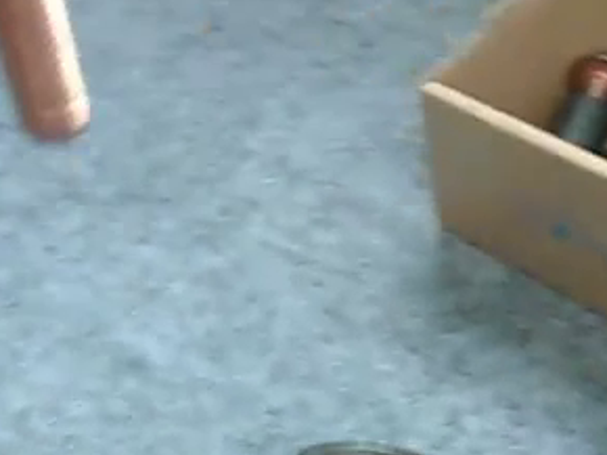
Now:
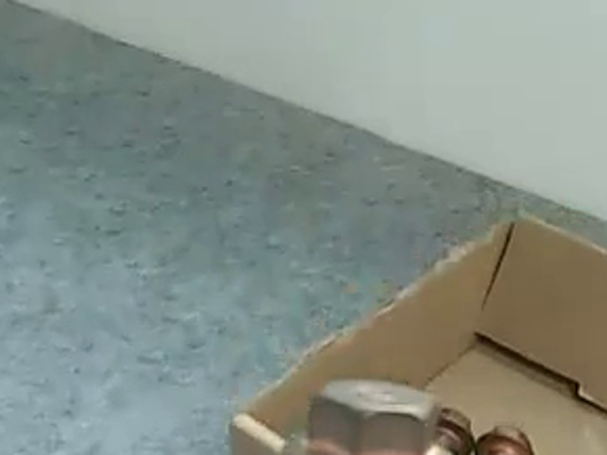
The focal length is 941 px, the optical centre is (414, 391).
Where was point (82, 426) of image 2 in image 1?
[266, 140]
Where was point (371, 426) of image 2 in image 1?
moved
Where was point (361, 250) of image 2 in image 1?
out of view
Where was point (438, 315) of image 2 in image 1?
out of view
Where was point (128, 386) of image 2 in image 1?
[305, 94]
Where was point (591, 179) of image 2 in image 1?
out of view
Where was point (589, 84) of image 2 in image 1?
out of view
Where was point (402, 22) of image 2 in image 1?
out of view
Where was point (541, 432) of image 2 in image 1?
out of view
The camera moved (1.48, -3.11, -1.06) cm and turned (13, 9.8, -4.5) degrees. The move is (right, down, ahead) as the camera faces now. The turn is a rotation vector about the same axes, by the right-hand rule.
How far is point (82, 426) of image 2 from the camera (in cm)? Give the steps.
Match in image 1: (266, 140)
Lens distortion: small
Corrected for the turn = (266, 140) rotated by (-13, -9.8, 4.5) degrees = (115, 337)
Disparity in y = 337 − 426 = -89 px
Pixels from centre = 337 − 391 = -54 px
Depth = (focal length × move down − pixels from centre × move ahead) / disparity = (941 × (-3.11) − (-54) × (-1.06)) / (-89) = (-2926.51 − 57.24) / (-89) = -2983.75 / (-89) = 33.5 cm
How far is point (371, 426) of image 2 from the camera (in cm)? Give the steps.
Match in image 1: it moved, so can't triangulate
Depth by eye ≈ 11.2 cm
